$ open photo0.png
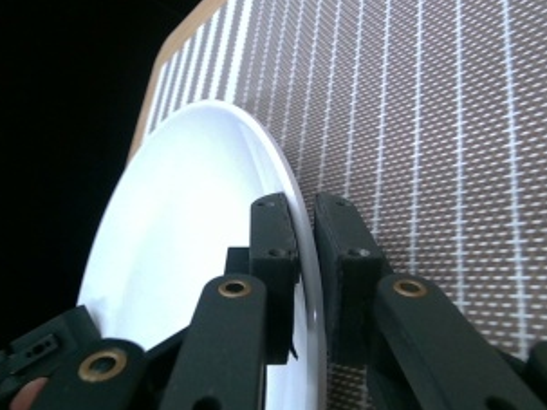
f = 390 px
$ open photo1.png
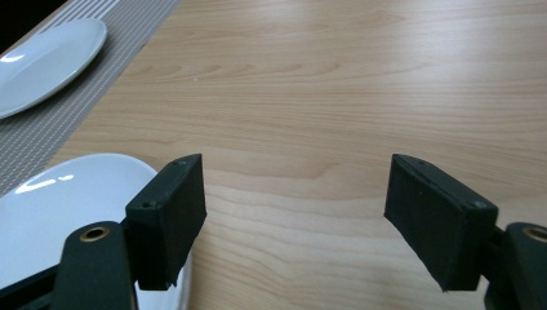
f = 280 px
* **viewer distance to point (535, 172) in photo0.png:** 0.088 m
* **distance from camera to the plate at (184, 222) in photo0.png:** 0.205 m
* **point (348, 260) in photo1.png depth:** 0.146 m
